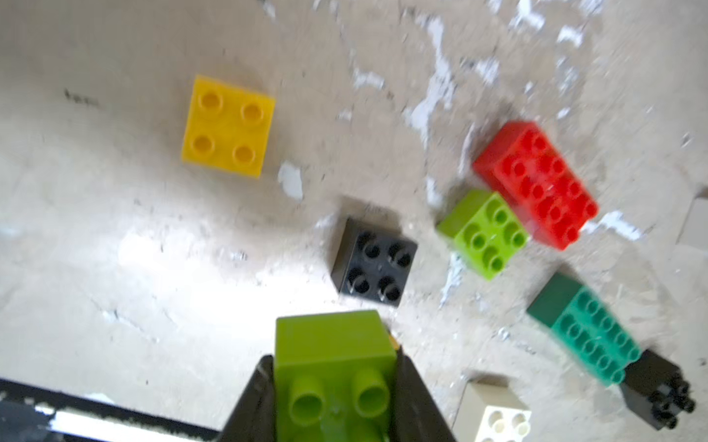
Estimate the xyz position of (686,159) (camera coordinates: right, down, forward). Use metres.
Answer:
(0.217, -0.039, 0.224)

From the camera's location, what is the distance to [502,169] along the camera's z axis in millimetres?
166

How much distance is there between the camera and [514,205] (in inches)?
6.98

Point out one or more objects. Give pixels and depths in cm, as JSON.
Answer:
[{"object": "dark green brick", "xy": [585, 328], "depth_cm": 20.3}, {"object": "lime green brick", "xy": [332, 389], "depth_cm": 8.9}, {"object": "yellow brick", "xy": [229, 125], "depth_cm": 12.6}, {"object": "table", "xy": [48, 25], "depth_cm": 11.9}, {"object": "cream brick", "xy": [492, 426], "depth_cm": 19.7}, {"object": "red brick", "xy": [536, 184], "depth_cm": 16.8}]

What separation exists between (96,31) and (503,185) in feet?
0.638

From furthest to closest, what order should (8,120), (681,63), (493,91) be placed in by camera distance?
(681,63) > (493,91) > (8,120)

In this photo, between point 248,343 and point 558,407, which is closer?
point 248,343

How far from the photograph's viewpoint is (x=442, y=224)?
0.596 feet

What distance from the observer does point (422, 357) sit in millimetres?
201

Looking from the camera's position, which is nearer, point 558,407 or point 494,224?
point 494,224

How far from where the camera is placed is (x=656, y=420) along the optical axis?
0.237 metres

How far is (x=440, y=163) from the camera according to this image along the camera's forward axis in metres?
0.177

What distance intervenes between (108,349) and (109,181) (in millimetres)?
74

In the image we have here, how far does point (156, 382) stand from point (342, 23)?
18.5 cm

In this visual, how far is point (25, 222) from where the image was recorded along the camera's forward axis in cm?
13.3

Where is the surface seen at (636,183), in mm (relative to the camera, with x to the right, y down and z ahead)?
(178, -23, 217)

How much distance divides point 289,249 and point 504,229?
110 mm

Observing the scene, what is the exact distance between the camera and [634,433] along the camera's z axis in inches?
10.52
